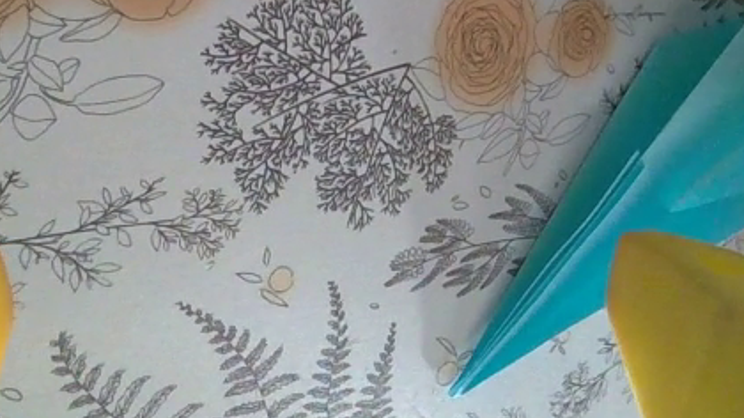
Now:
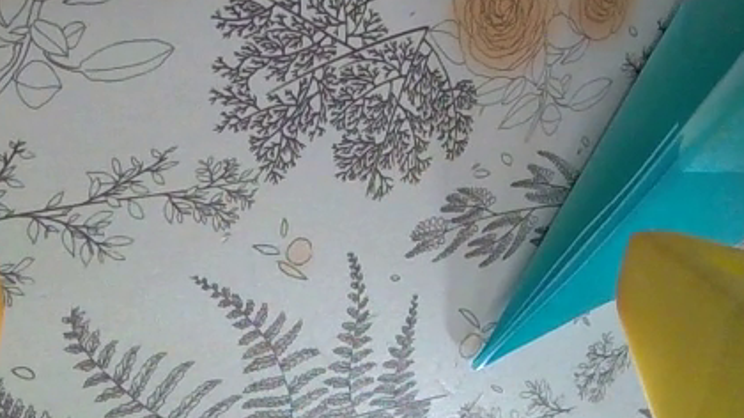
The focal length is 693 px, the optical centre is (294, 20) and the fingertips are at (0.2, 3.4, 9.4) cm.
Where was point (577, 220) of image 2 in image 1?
[553, 245]
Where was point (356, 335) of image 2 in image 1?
[335, 362]
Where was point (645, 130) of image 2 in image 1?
[617, 161]
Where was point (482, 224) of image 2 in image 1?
[460, 254]
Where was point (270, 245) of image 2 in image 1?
[252, 273]
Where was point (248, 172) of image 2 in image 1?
[233, 202]
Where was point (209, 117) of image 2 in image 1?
[197, 150]
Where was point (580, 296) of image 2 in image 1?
[556, 319]
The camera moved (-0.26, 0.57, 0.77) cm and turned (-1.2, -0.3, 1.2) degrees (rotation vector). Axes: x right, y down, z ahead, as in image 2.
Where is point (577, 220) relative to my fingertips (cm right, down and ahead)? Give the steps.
Match in image 1: (553, 245)
Lens distortion: small
Corrected for the turn = (553, 245) rotated by (1.2, 0.3, -1.2) degrees = (560, 224)
Parallax in x = 560 − 577 = -17 px
Pixels from centre = 560 − 294 = 266 px
Depth = (focal length × move right − pixels from centre × move ahead) ÷ parallax = (693 × (-0.26) − 266 × 0.77) ÷ (-17) = (-180.18 − 204.82) ÷ (-17) = -385 ÷ (-17) = 22.6 cm
Right of the camera = (x − centre x) × depth ÷ focal length = (577 − 294) × 22.6 ÷ 693 = 9.2 cm
Down from the camera = (y − centre y) × depth ÷ focal length = (220 − 20) × 22.6 ÷ 693 = 6.5 cm
From the fingertips = (right, down, depth) − fingertips = (9.2, 6.5, 22.6) − (0.2, 3.4, 9.4) = (9.0, 3.1, 13.2) cm
Between the fingers? no
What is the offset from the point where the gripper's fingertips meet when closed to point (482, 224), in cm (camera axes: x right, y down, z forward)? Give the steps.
Match in image 1: (460, 254)
Lens distortion: small
Corrected for the turn = (460, 254) rotated by (1.2, 0.3, -1.2) degrees = (467, 235)
Parallax in x = 467 − 482 = -15 px
Pixels from centre = 467 − 294 = 173 px
Depth = (focal length × move right − pixels from centre × move ahead) ÷ parallax = (693 × (-0.26) − 173 × 0.77) ÷ (-15) = (-180.18 − 133.21) ÷ (-15) = -313.39 ÷ (-15) = 20.9 cm
Right of the camera = (x − centre x) × depth ÷ focal length = (482 − 294) × 20.9 ÷ 693 = 5.7 cm
Down from the camera = (y − centre y) × depth ÷ focal length = (224 − 20) × 20.9 ÷ 693 = 6.2 cm
From the fingertips = (right, down, depth) − fingertips = (5.7, 6.2, 20.9) − (0.2, 3.4, 9.4) = (5.5, 2.8, 11.5) cm
Between the fingers? no
